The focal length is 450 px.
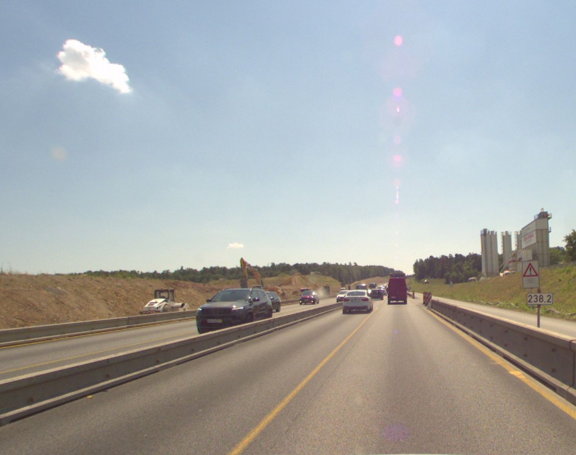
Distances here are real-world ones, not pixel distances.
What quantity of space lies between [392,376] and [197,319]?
65.7 feet

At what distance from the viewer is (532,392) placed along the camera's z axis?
5507 millimetres

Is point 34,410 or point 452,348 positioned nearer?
point 34,410

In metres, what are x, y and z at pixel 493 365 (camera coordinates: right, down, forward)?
(4.02, 2.64, 7.86)

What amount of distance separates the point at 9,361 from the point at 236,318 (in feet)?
21.4

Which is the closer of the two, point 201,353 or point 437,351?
point 437,351

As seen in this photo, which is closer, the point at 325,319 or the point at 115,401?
the point at 115,401

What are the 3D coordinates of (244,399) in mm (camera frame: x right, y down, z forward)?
(-572, 2413, 6425)

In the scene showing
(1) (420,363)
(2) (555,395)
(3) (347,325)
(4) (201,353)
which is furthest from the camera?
(3) (347,325)

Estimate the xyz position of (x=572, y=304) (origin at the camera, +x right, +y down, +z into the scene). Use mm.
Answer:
(18429, 4780, 25394)

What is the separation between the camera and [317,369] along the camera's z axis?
8.37m

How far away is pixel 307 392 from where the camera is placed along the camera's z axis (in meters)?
6.57

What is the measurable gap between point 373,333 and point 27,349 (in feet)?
32.9

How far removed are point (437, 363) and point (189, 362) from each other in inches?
213

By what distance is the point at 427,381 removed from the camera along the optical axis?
21.8ft

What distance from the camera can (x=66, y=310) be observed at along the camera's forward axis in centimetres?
5573

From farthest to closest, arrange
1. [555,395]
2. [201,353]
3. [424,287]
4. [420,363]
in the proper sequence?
[424,287]
[201,353]
[420,363]
[555,395]

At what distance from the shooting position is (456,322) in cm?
1616

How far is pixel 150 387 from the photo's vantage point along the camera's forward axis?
7694 mm

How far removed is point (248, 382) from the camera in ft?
24.8

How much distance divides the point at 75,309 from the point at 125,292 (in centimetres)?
1500

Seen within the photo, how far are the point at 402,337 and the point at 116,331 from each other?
1245 cm

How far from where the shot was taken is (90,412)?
246 inches
